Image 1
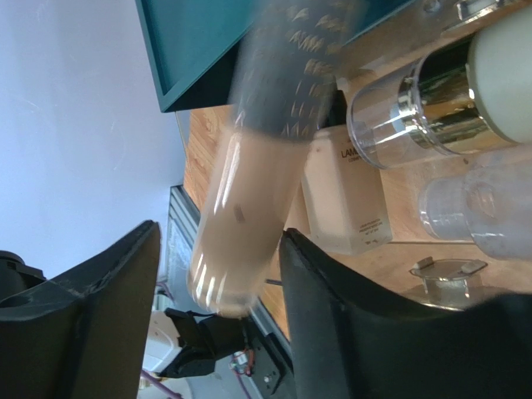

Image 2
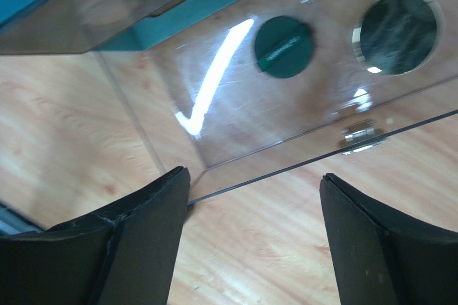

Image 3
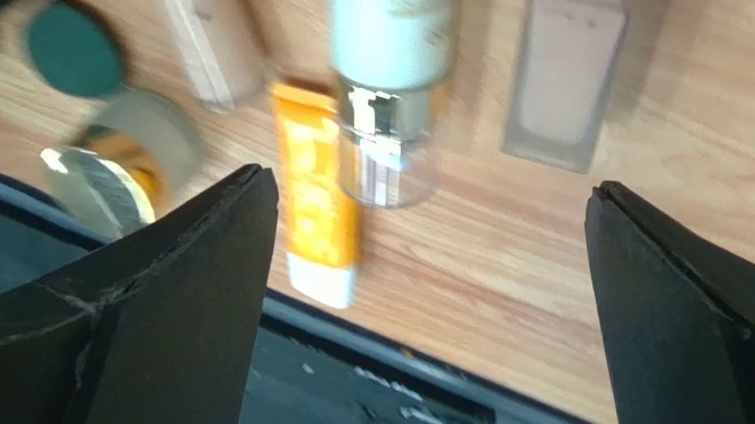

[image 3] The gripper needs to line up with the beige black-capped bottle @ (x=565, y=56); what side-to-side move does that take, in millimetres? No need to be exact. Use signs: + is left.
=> -43
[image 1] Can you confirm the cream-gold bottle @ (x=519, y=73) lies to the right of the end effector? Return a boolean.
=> True
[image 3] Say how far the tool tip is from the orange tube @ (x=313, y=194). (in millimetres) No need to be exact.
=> 184
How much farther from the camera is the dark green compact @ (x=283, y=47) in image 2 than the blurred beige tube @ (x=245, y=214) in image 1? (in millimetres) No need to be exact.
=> 102
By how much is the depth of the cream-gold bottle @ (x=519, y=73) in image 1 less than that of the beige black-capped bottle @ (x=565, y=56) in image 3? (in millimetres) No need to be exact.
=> 122
